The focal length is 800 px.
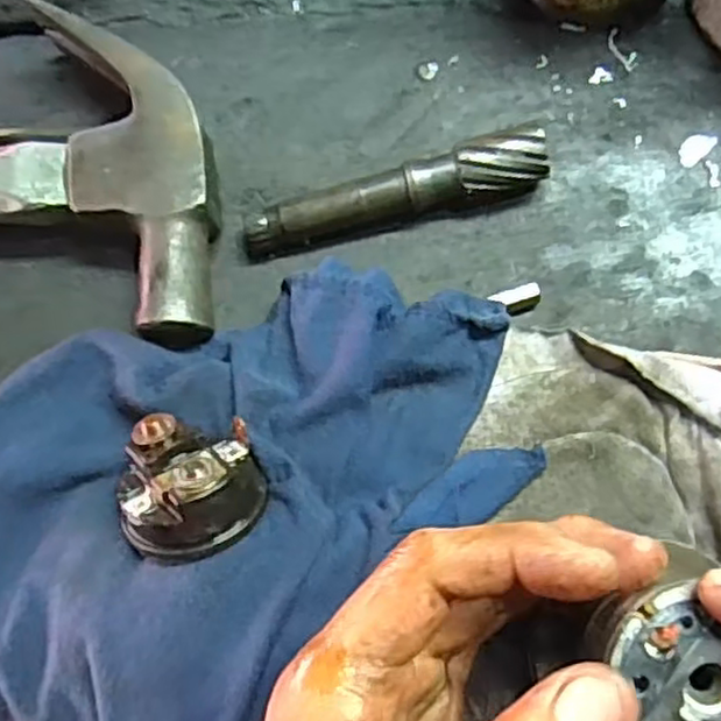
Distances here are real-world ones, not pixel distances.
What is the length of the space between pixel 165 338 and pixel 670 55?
233 millimetres

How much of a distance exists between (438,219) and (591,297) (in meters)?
0.068

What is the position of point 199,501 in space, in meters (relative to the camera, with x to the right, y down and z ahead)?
(-0.049, 0.045, 0.257)

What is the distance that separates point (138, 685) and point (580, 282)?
8.46 inches

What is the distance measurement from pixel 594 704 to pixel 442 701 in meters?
0.078

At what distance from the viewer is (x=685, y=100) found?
331 mm

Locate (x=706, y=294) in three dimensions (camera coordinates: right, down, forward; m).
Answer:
(0.135, -0.025, 0.306)

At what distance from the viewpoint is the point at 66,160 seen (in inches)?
12.82

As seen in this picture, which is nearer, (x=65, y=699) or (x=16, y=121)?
(x=65, y=699)

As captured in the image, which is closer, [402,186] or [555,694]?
[555,694]

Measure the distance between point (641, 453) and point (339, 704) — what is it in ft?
0.502

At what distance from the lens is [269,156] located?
1.130ft

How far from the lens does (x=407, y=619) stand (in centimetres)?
18.6

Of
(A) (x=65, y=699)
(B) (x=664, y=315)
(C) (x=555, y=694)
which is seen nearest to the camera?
(C) (x=555, y=694)

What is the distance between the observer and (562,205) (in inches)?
12.69

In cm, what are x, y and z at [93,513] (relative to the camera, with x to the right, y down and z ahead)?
(-9.1, 5.4, 28.6)

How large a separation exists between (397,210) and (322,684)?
19.1 centimetres

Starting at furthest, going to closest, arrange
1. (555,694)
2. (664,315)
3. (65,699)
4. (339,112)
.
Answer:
(339,112) → (664,315) → (65,699) → (555,694)

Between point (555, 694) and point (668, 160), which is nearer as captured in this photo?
point (555, 694)

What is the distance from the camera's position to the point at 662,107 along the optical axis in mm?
331

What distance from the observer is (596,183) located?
1.061ft

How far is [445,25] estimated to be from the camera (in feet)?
1.168

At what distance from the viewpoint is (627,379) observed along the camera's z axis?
0.289 metres
